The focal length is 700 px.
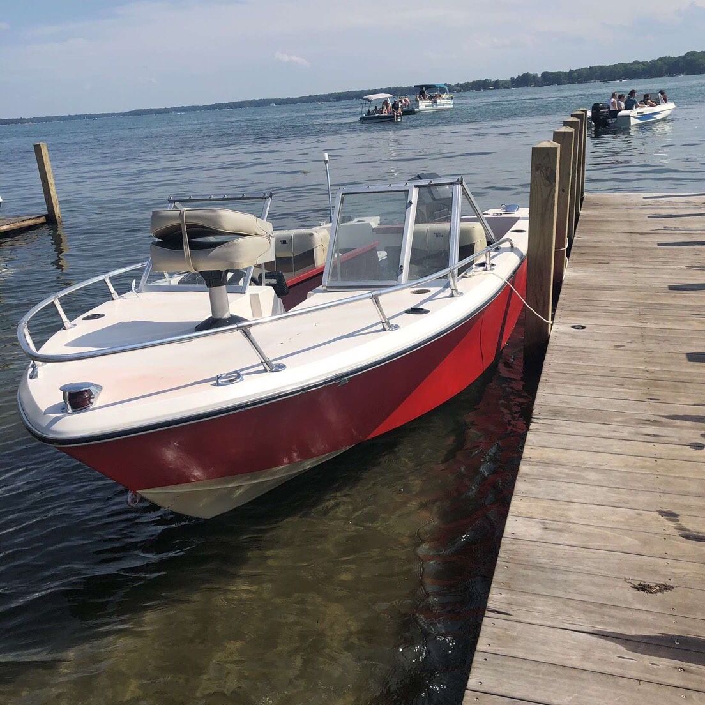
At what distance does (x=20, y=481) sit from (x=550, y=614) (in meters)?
4.71

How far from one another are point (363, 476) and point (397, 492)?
0.34 metres

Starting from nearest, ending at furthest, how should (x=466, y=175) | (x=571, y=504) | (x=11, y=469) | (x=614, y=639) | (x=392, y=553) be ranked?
(x=614, y=639) → (x=571, y=504) → (x=392, y=553) → (x=11, y=469) → (x=466, y=175)

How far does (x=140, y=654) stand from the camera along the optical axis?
392cm

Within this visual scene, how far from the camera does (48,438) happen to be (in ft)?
13.0

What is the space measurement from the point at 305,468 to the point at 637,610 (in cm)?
255

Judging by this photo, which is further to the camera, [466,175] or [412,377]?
[466,175]

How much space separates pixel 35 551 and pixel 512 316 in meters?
4.80

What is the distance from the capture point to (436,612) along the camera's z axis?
13.2ft

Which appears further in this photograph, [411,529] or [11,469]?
[11,469]

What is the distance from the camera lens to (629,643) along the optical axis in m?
2.73

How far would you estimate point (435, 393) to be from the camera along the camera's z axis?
223 inches

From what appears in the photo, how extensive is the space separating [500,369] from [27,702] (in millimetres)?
5290

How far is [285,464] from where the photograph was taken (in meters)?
4.66

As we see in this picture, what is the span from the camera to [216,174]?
2895 centimetres

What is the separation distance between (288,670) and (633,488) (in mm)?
2063

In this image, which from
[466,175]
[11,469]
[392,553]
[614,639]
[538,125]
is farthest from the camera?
[538,125]

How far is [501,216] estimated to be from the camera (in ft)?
29.3

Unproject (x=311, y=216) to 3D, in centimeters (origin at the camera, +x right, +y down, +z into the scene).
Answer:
(-103, -338, 1748)

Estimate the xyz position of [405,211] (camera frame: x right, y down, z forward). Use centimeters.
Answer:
(47, -125, 622)

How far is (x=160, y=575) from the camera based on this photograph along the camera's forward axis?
4617 millimetres

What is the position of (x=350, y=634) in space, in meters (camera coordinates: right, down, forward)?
(-0.01, 1.57, 3.92)
